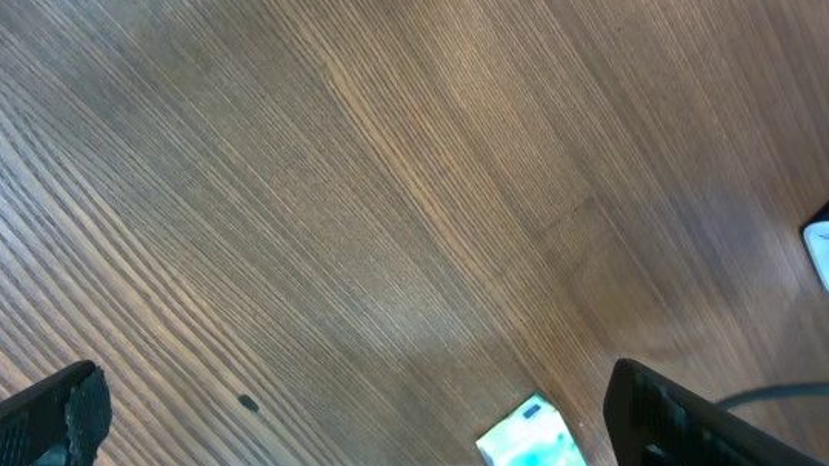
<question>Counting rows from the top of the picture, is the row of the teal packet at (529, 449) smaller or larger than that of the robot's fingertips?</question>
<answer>Larger</answer>
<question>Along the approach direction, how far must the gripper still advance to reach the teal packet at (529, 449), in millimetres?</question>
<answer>142 millimetres</answer>
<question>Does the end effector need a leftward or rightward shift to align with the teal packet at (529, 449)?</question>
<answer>Right</answer>
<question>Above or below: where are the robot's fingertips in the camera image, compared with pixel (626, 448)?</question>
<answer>Above</answer>
